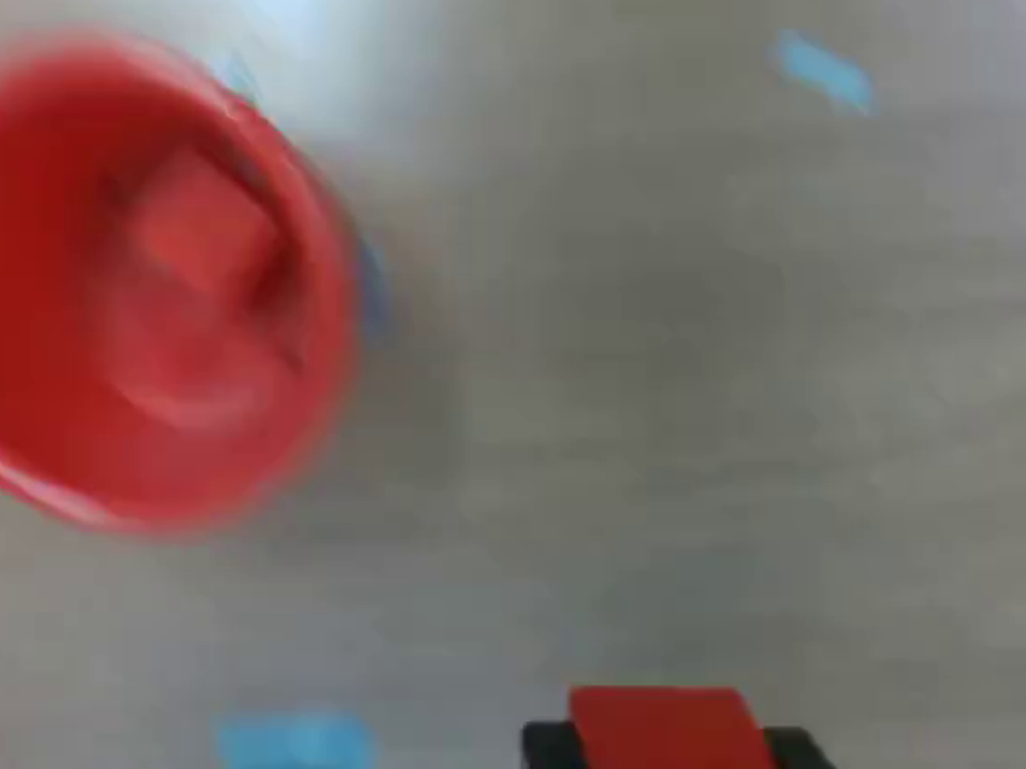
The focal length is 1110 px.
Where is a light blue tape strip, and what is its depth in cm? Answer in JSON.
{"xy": [804, 61], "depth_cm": 27.6}
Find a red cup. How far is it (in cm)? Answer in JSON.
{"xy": [124, 398], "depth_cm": 30.0}
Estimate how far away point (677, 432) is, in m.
0.297
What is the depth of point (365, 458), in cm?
30.6
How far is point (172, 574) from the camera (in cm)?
31.7
